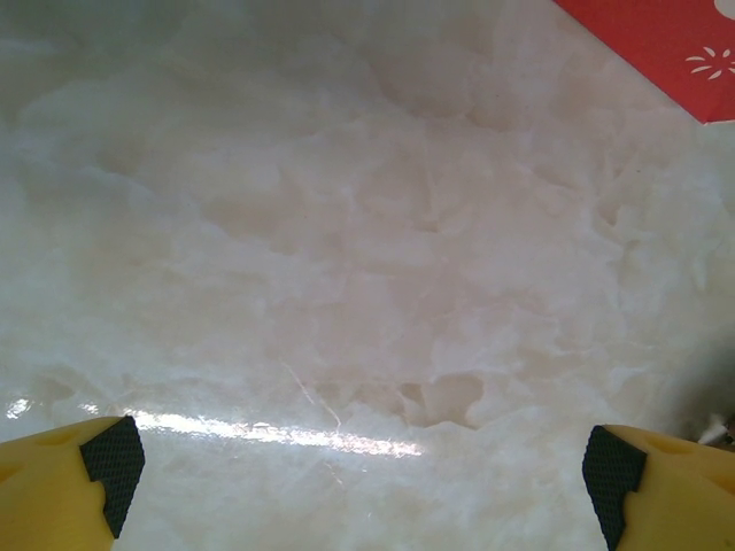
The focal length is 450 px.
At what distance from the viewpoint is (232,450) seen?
176 mm

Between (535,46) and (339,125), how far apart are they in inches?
3.28

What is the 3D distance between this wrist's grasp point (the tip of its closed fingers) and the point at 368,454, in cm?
10.7

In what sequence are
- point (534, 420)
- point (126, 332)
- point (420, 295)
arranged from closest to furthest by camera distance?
point (126, 332)
point (420, 295)
point (534, 420)

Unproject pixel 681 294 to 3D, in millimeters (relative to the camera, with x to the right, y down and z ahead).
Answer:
(159, 8, 221)

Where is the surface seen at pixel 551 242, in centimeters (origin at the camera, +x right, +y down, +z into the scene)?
(8.2, -1.6, 19.4)

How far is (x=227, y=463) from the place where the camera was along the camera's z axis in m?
0.176

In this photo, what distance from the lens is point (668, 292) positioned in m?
0.218

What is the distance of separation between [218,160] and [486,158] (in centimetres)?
10.0

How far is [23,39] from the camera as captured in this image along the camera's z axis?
5.08 inches

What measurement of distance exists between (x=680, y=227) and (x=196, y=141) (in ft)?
0.707

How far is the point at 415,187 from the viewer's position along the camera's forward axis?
6.74 inches

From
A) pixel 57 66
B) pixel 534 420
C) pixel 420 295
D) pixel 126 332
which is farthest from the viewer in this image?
pixel 534 420

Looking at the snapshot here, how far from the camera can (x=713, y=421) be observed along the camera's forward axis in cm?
25.0

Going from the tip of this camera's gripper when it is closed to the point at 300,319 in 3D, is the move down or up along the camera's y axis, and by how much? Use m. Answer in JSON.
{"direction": "up", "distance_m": 0.019}

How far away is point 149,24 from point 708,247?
0.841ft

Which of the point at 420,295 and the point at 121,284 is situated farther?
the point at 420,295

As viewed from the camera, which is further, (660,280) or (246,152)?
(660,280)

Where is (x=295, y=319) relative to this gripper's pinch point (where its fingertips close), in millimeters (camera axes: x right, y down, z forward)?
(-25, -19, 77)

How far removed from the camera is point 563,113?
0.181 metres

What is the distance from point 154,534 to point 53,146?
0.146 metres

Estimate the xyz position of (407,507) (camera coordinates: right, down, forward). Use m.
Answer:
(0.022, 0.105, 0.206)

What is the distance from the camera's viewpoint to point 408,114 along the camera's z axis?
16.4 centimetres

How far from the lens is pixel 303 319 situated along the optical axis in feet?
0.562

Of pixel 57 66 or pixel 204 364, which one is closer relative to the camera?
pixel 57 66

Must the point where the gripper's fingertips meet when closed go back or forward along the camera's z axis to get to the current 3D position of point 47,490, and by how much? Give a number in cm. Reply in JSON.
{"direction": "back", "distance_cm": 2.5}

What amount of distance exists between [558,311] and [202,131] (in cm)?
16.4
